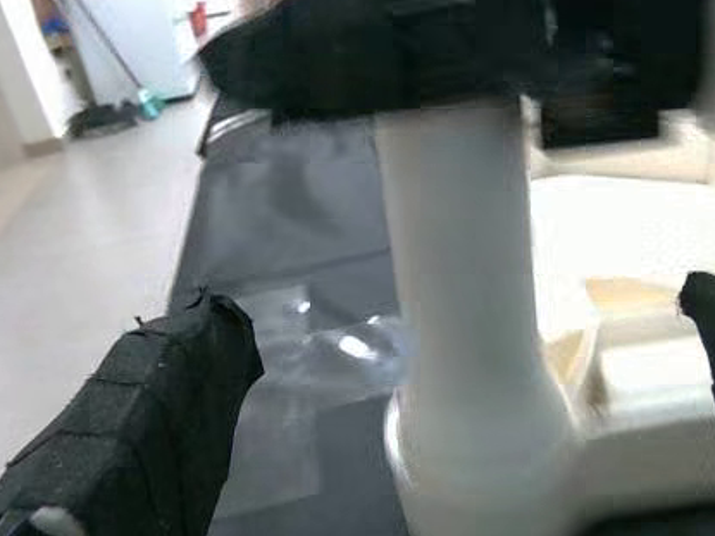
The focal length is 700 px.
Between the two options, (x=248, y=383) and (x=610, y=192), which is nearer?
(x=248, y=383)

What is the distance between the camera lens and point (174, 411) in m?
0.080

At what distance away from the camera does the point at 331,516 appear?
9.23 inches

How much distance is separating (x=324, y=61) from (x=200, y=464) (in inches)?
3.17

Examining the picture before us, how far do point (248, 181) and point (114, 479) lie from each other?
48.0cm

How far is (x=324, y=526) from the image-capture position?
231 millimetres

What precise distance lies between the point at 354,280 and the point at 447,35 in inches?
10.09

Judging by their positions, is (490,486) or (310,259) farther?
(310,259)

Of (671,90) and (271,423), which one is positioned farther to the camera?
(271,423)

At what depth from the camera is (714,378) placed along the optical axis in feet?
0.316

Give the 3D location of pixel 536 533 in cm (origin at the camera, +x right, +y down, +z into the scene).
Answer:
(4.9, 7.3, 19.2)

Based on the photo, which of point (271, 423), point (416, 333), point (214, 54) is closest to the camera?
point (214, 54)

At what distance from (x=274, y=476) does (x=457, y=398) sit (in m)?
0.097

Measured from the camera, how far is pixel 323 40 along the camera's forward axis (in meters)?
0.133

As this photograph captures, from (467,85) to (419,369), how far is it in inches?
3.40

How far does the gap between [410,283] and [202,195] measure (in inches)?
14.77

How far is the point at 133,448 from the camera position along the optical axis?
0.230 feet

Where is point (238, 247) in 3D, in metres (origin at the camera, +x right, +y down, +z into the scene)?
(-0.072, -0.013, 0.439)

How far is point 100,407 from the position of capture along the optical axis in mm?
74

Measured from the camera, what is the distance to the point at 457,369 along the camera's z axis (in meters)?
0.183

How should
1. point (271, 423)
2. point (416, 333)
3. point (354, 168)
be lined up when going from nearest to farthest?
point (416, 333), point (271, 423), point (354, 168)

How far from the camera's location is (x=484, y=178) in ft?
0.508

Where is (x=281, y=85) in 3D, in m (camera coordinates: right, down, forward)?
(-0.016, -0.038, 0.145)
